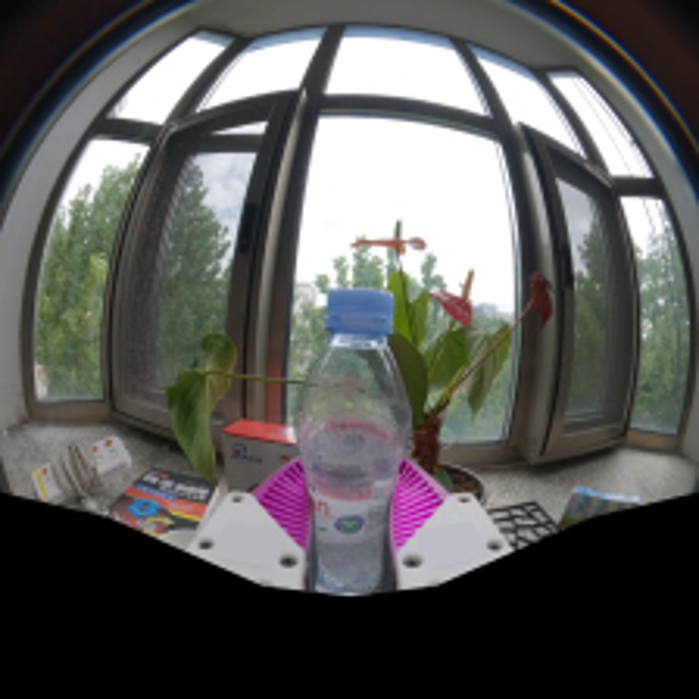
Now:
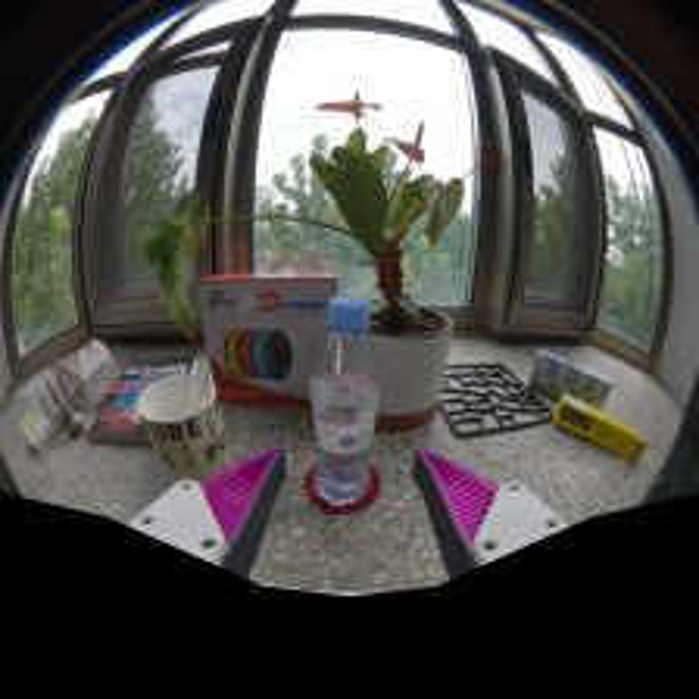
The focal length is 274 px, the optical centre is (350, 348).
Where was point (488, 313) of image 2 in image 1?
[525, 445]
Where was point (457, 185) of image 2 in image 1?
[504, 338]
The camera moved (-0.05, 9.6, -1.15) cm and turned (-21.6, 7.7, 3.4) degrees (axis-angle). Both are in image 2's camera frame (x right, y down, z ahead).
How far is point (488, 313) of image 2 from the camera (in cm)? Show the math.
In image 1: (525, 445)
Lens distortion: too large to triangulate
Depth by eye ~ 75.4 cm
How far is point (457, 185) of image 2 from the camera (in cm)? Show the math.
In image 1: (504, 338)
Lens distortion: too large to triangulate
Depth by eye ~ 36.0 cm
